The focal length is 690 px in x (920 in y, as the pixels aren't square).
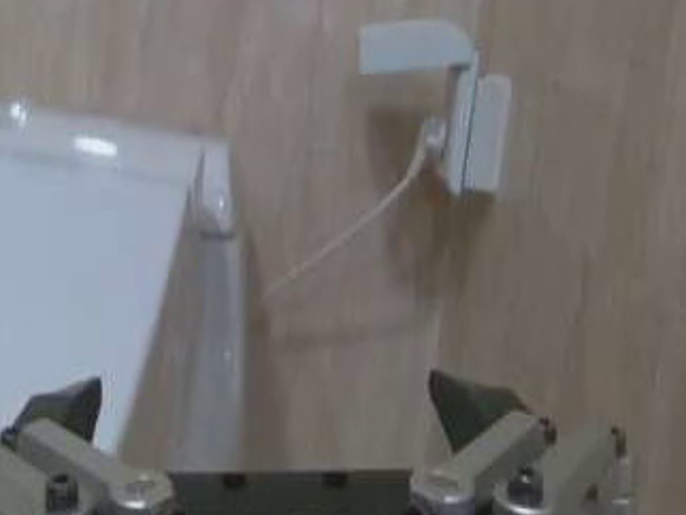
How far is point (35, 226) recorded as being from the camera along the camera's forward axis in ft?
1.512

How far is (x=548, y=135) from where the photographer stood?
0.656m

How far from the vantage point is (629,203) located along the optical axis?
1.691 ft

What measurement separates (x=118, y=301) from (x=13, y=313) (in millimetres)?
65

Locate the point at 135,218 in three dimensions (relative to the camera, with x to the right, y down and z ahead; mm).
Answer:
(-151, -21, 489)

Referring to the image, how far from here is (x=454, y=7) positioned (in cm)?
82.8

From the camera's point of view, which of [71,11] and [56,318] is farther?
[71,11]

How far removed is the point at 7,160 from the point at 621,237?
45.8 cm

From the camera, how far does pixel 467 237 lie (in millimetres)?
853

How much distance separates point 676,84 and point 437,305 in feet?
1.402

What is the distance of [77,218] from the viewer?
1.561 feet

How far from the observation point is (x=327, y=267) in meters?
0.857

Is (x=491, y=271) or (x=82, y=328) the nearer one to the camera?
(x=82, y=328)

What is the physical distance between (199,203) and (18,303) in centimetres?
21.2

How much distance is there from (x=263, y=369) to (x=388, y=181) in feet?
0.766

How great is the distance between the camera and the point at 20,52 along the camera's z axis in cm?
79.7

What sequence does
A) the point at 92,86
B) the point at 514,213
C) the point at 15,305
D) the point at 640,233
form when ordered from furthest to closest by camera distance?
the point at 92,86 → the point at 514,213 → the point at 640,233 → the point at 15,305

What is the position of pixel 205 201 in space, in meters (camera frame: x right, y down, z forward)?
(-0.132, -0.041, 0.653)

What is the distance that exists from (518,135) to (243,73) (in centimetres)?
32.0

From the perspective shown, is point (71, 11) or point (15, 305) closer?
point (15, 305)

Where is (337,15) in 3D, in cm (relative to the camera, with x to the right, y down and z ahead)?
(-0.7, -21.7, 82.2)

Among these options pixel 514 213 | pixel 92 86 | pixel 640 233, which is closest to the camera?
pixel 640 233

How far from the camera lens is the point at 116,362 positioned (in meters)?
0.403
